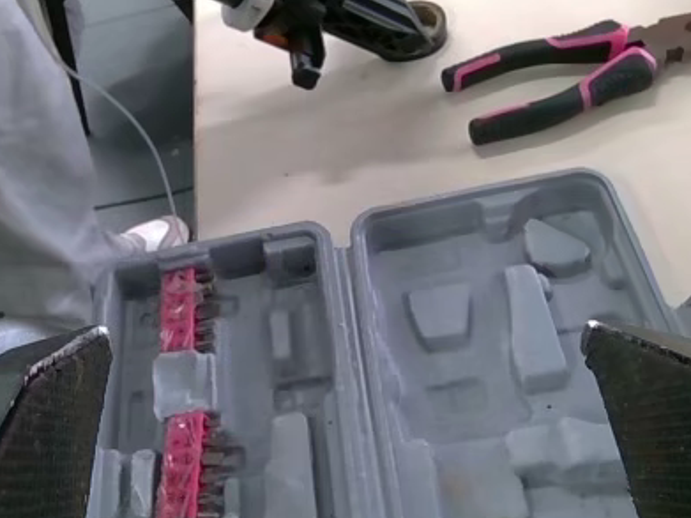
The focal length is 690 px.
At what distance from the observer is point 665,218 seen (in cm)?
32.4

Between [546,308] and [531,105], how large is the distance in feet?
0.387

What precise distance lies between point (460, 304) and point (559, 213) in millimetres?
65

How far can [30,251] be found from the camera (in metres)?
0.815

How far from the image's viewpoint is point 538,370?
0.916 ft

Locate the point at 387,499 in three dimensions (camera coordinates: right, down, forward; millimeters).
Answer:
(16, 90, 254)

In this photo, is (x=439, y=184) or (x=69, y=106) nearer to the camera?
(x=439, y=184)

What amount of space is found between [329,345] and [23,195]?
0.643m

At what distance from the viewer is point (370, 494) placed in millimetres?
254

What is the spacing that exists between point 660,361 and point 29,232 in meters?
0.845

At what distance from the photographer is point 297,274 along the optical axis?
33.1 centimetres

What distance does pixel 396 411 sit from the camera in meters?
0.283

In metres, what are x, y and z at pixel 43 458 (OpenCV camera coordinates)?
(-0.033, 0.022, 0.071)

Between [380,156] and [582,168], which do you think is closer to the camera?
[582,168]

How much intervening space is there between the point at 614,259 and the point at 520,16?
18.5cm

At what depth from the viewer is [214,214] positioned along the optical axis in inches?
14.62

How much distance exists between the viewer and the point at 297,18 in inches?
14.11

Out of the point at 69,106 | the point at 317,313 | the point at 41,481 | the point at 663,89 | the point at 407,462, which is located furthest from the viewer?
the point at 69,106

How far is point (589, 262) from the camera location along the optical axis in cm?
30.8

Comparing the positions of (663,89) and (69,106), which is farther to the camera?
(69,106)

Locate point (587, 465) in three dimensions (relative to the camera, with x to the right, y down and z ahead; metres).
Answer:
(0.089, 0.076, 0.256)

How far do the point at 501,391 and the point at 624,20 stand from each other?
0.790 feet

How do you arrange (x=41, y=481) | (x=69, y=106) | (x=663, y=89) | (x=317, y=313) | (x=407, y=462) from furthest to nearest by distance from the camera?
(x=69, y=106)
(x=663, y=89)
(x=317, y=313)
(x=407, y=462)
(x=41, y=481)
